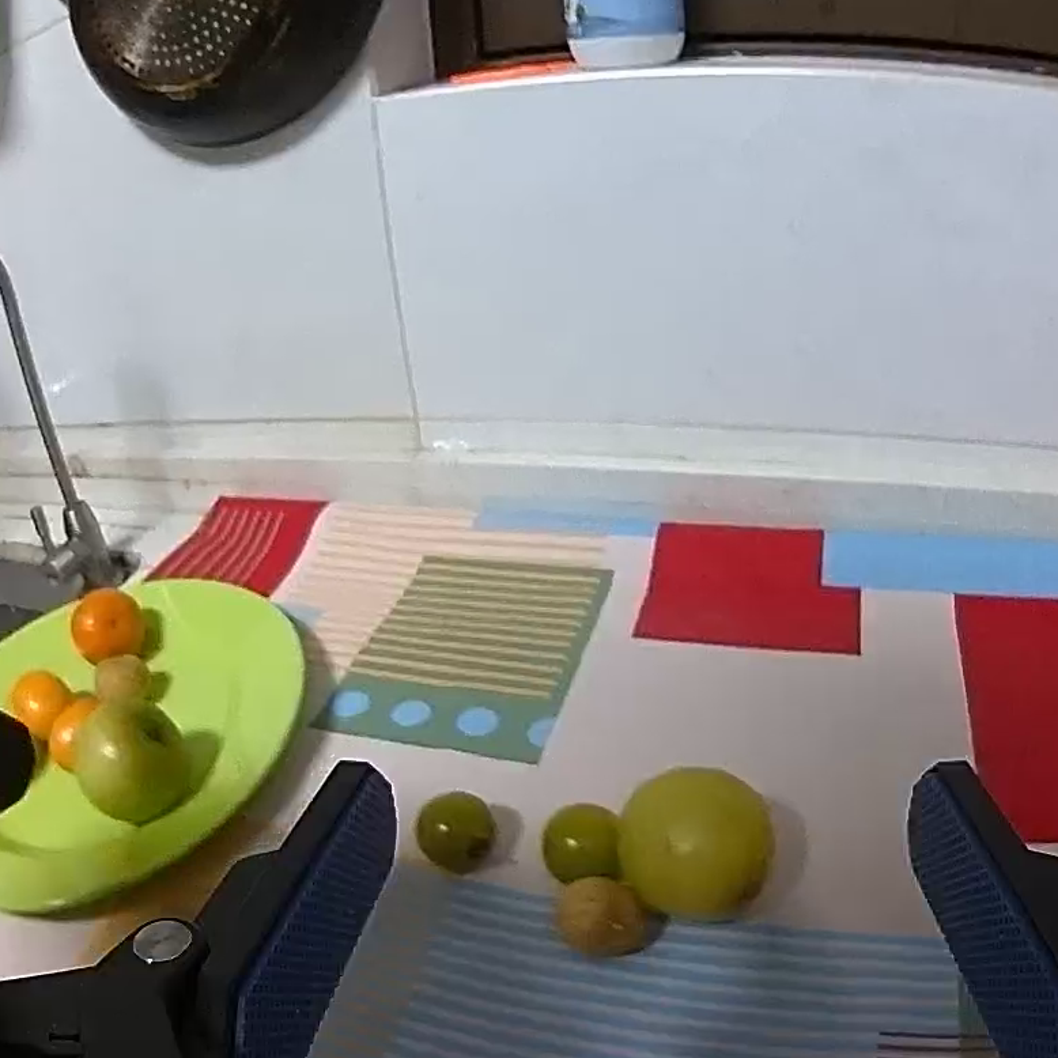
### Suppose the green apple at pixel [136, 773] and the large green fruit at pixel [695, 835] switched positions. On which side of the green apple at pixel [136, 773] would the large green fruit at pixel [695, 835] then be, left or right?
Left.

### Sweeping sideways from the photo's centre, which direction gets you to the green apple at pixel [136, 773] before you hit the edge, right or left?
Left.

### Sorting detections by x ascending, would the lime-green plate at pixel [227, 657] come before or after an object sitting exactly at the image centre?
Before.

